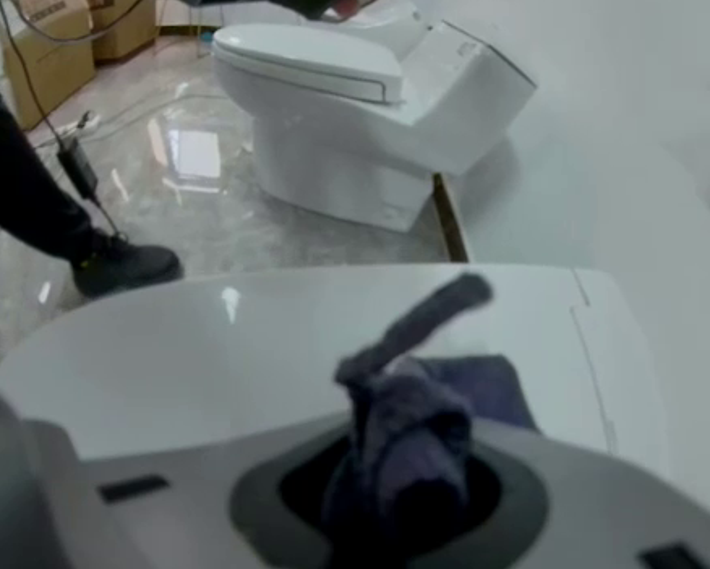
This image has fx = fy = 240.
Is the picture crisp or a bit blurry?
A bit blurry
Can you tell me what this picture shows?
A gripper holds a dark bluish cloth over a glossy white surface, with a white toilet, cardboard boxes and a person's leg on a shiny floor beyond.
How much distance separates the camera from the spot at column 529, row 135 in inches? Number only.
21.4
Camera-to-spot at column 321, row 281 range in inches? Number only.
5.3
Of the two, the spot at column 289, row 145 and the spot at column 433, row 98, which is closest to the camera?
spot at column 433, row 98
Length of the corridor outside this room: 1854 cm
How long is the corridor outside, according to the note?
1854 cm
What depth does the camera see the lid at column 175, row 352 at in inches? Number only.
4.0
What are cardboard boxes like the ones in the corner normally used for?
They are used for packing, storing and shipping things.
